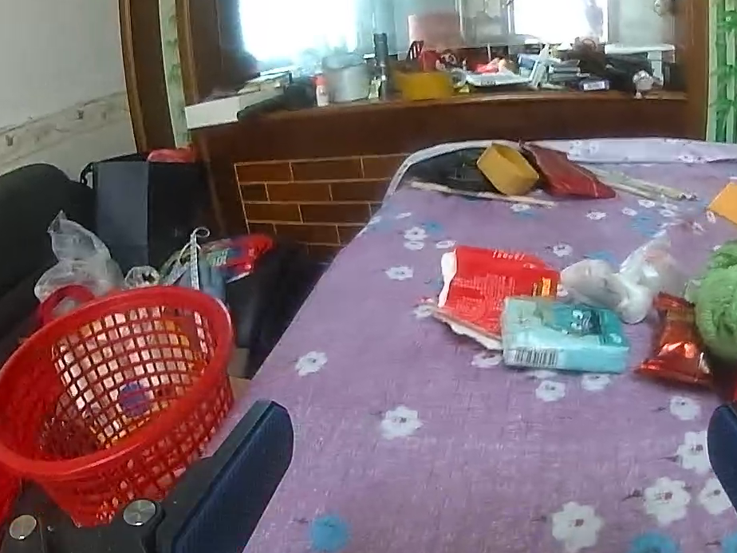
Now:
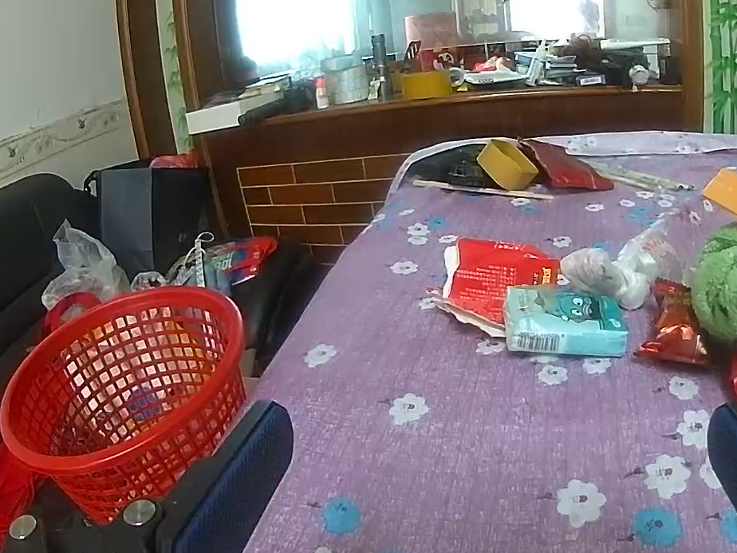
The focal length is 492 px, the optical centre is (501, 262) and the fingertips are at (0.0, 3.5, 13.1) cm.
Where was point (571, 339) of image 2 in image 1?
[570, 354]
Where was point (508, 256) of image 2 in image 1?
[507, 265]
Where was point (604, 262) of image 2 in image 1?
[605, 274]
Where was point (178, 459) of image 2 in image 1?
[162, 466]
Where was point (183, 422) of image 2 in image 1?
[168, 428]
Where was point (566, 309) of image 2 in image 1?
[566, 322]
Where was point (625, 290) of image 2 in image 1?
[627, 303]
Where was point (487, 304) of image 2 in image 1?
[484, 314]
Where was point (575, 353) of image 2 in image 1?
[574, 368]
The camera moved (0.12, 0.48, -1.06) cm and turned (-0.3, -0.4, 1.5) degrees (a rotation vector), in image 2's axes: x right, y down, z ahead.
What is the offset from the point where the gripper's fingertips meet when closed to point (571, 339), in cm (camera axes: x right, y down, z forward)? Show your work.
Same point in image 1: (570, 354)
Lens distortion: small
With the camera's turn undone = (570, 354) rotated by (0.3, 0.4, -1.5) degrees = (576, 350)
Disparity in y = 350 - 339 = 11 px
Pixels from centre = 350 - 262 = 88 px
Depth = (focal length * move down - pixels from centre * move ahead) / disparity = (492 * 0.48 - 88 * (-1.06)) / 11 = (236.16 - (-93.28)) / 11 = 329.44 / 11 = 29.9 cm
Right of the camera = (x - centre x) * depth / focal length = (571 - 501) * 29.9 / 492 = 4.3 cm
Down from the camera = (y - centre y) * depth / focal length = (339 - 262) * 29.9 / 492 = 4.7 cm
Offset = (right, down, depth) - fingertips = (4.3, 4.7, 29.9) - (0.0, 3.5, 13.1) = (4.3, 1.2, 16.8) cm
If I closed now, would that point be between the fingertips? no
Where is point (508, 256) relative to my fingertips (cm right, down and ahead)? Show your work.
Same point in image 1: (507, 265)
Lens distortion: small
With the camera's turn undone = (507, 265) rotated by (0.3, 0.4, -1.5) degrees = (510, 262)
Disparity in y = 262 - 256 = 6 px, too small to triangulate
Estimated depth ~ 36.2 cm
Right of the camera = (x - centre x) * depth / focal length = (508 - 501) * 36.2 / 492 = 0.5 cm
Down from the camera = (y - centre y) * depth / focal length = (256 - 262) * 36.2 / 492 = -0.4 cm
Offset = (right, down, depth) - fingertips = (0.5, -0.4, 36.2) - (0.0, 3.5, 13.1) = (0.5, -3.9, 23.1) cm
If I closed now, would that point be between the fingertips? no
